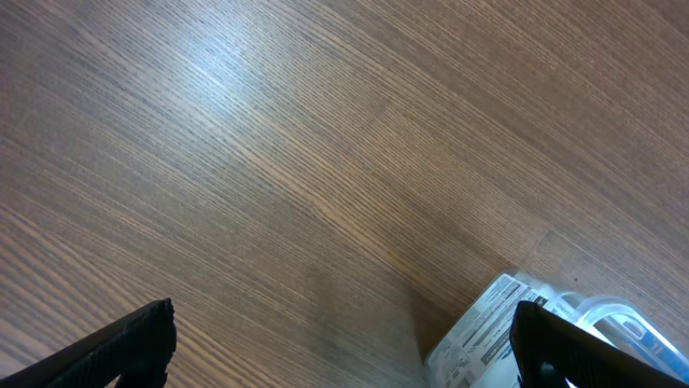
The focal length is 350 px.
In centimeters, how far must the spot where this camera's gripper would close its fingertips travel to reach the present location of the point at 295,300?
17.8

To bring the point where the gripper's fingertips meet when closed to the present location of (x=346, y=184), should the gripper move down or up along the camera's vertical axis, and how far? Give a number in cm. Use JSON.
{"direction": "up", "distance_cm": 4.1}

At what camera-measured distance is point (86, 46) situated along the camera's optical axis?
23.7cm

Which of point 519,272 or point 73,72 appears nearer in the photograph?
point 73,72

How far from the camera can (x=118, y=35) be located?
23.8cm

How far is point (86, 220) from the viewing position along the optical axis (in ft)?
0.81

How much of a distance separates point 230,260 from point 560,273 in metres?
0.26

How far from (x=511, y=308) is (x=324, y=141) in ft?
0.59

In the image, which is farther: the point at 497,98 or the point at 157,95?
the point at 497,98

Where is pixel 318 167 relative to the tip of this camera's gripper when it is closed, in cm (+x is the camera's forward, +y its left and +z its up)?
(16.2, 1.9, 5.4)

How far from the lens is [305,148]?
25.5 cm

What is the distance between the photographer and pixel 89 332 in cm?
25.2

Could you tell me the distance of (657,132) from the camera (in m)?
0.28

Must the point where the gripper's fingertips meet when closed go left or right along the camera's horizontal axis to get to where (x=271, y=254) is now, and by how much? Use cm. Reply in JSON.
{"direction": "left", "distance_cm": 5.4}

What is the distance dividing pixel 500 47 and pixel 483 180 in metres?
0.10

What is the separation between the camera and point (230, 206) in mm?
254

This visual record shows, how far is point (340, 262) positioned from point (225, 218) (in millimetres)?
91

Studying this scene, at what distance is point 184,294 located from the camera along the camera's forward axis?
10.07 inches

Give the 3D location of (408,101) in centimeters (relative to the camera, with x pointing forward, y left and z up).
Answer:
(26.0, -4.6, 6.9)

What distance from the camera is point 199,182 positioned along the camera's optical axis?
251 mm

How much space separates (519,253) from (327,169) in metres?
0.17

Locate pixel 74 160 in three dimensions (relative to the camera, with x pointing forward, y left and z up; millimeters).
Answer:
(242, 190, 24)

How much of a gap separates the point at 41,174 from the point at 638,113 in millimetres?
451

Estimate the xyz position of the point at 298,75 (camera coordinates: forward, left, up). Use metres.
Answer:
(0.251, 0.034, 0.086)

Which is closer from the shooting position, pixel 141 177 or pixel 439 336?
pixel 141 177
